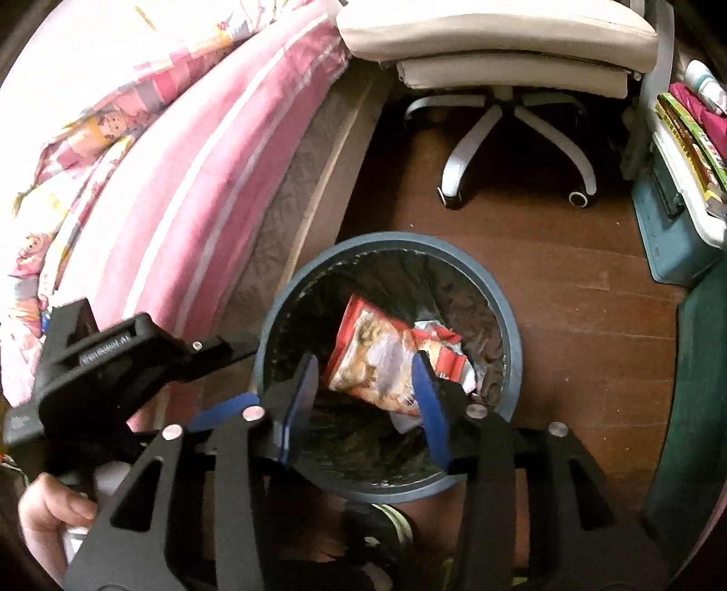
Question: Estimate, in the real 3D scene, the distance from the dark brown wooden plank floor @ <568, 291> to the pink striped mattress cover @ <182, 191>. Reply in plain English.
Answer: roughly 0.681 metres

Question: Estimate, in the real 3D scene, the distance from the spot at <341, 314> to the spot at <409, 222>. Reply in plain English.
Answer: roughly 0.370 metres

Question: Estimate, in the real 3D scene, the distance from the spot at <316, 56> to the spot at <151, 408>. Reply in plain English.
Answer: roughly 0.594 metres

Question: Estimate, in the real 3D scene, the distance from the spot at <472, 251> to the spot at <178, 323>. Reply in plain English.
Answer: roughly 0.562 metres

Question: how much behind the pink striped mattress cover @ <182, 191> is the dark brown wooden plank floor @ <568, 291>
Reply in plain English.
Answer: The gap is 0.209 metres.

